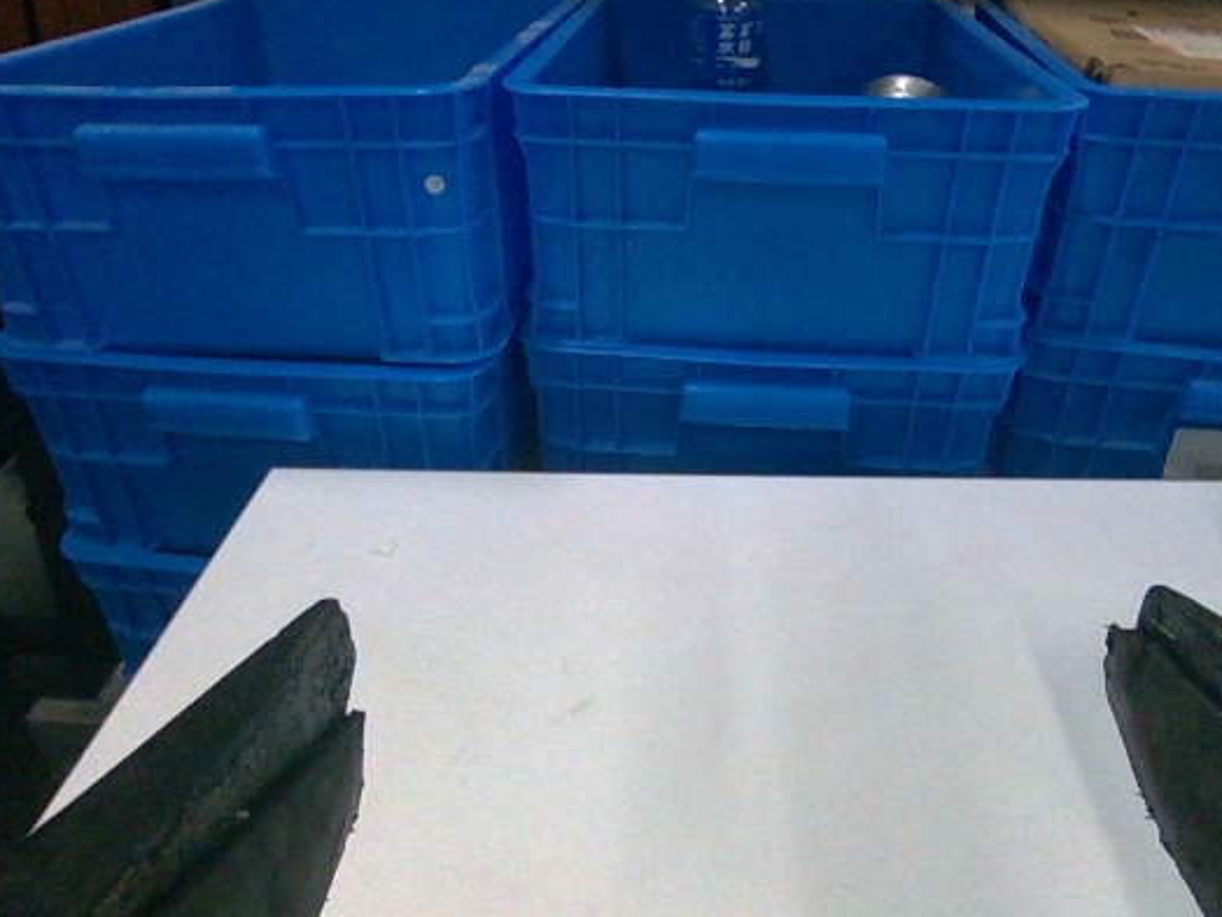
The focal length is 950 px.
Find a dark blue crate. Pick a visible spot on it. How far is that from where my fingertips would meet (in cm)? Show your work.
Where the fingertips would meet: at (743, 612), depth ≈ 10.0 cm
Dark blue crate: at (162, 444), depth ≈ 59.8 cm
Ahead = object depth - fingertip depth = 59.8 - 10.0 = 49.8 cm
Right of the fingertips ≈ -32.5 cm
Down from the fingertips ≈ 0.6 cm
Distance = sqrt(ahead^2 + right^2 + down^2) = sqrt(49.8^2 + (-32.5)^2 + 0.6^2) = 59.5 cm
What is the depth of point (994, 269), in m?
0.553
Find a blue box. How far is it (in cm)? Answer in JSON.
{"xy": [260, 171], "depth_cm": 49.8}
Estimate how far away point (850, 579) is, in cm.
48.7
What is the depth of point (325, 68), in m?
0.859
